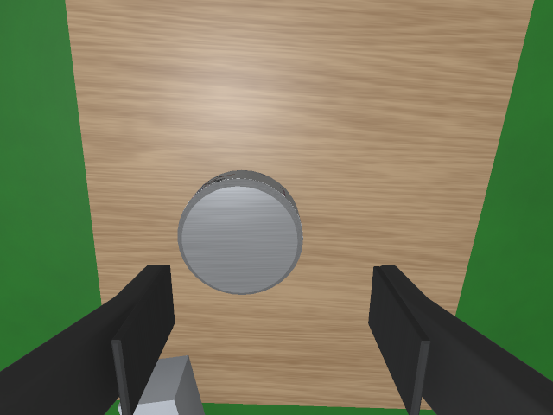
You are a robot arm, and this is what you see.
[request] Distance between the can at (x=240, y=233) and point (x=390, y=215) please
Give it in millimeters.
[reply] 117 mm.
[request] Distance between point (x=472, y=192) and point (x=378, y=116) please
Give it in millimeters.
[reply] 93 mm.
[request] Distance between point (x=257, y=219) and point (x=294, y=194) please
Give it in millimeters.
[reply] 44 mm.
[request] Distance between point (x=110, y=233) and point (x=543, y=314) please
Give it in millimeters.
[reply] 362 mm.
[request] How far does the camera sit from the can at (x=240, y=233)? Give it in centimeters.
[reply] 22.5 cm.
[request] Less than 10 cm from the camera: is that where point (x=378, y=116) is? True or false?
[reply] False.
